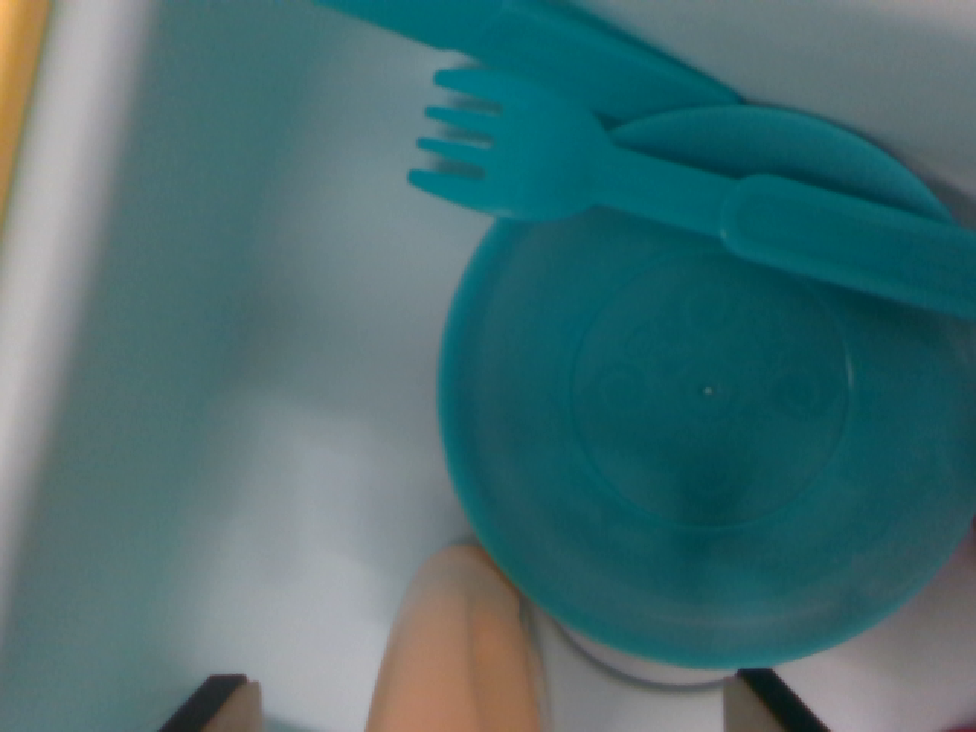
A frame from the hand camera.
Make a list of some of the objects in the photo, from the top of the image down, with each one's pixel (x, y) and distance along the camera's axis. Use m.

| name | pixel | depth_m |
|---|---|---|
| teal plastic fork | [546, 157] | 0.161 |
| teal plastic plate | [682, 450] | 0.175 |

